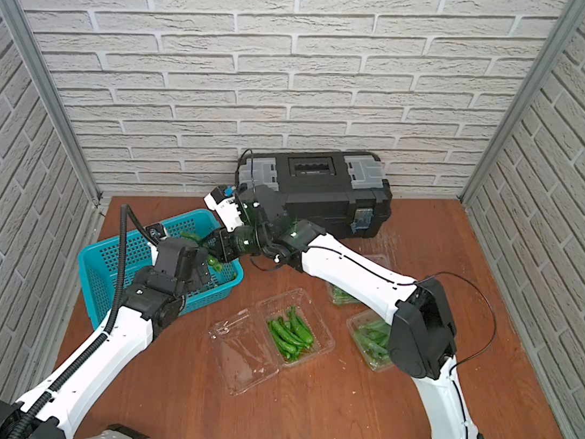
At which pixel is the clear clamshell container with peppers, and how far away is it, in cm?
(258, 341), 96.0 cm
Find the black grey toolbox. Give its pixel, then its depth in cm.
(350, 191), 100.9 cm
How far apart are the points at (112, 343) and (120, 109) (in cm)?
73.8
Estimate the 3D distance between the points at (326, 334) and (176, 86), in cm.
71.2
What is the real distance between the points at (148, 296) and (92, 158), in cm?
74.1
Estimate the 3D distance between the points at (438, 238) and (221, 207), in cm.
69.5
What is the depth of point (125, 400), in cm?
84.3
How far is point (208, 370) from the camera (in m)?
0.886
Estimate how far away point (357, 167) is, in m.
1.058
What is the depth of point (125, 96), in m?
1.014
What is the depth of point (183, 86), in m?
0.991
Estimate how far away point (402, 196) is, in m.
1.273
